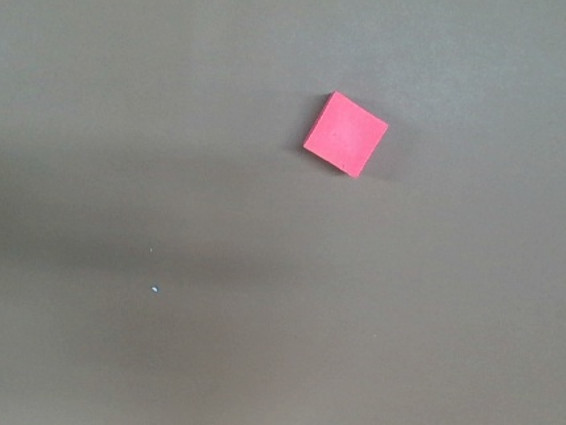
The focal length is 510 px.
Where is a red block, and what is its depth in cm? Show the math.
Location: (345, 135)
Edge pixels: (318, 118), (372, 151)
Apparent size = √((372 − 318)² + (151 − 118)²) = 63 px
Actual size ≈ 6.1 cm
Depth = focal length × actual size / apparent size = 510 × 6.1 / 63 = 49.4 cm
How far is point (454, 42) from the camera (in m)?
0.51
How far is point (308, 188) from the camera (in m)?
0.56
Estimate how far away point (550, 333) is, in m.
0.62
